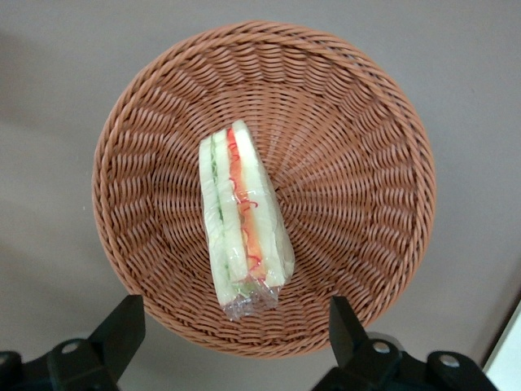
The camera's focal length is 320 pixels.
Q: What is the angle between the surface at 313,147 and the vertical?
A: 86 deg
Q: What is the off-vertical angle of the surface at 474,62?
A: 90 deg
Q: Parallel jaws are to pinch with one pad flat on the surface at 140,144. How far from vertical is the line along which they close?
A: 60 deg
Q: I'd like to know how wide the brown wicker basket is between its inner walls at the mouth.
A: 272 millimeters
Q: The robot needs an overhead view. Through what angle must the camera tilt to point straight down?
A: 12 deg
